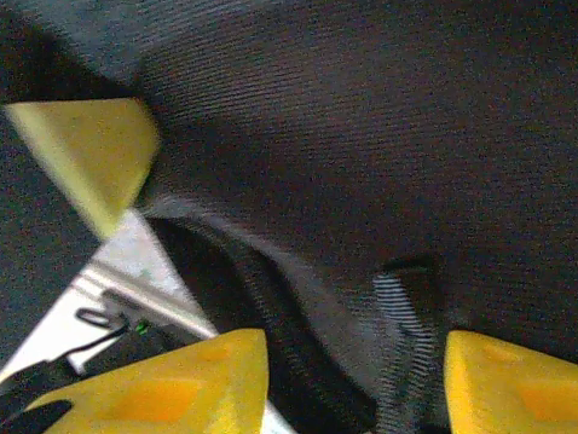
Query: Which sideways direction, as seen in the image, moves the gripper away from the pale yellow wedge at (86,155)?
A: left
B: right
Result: B
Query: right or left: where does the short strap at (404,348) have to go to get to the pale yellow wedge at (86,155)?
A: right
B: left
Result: B
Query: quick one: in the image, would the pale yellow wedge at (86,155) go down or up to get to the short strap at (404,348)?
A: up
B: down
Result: B
